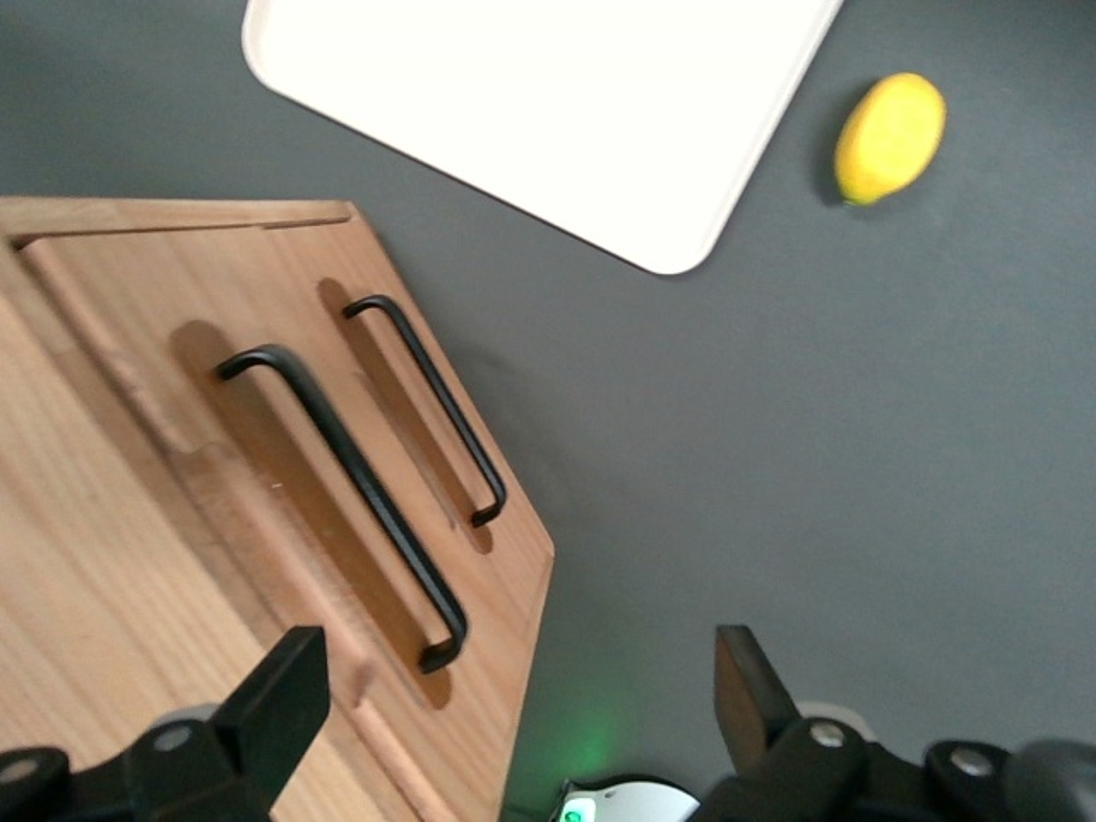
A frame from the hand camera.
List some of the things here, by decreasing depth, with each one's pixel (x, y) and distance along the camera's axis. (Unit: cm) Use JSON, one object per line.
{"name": "white tray", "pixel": [636, 129], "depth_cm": 47.8}
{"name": "yellow lemon", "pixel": [893, 134], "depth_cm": 42.5}
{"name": "wooden drawer cabinet", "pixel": [285, 411], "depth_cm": 30.4}

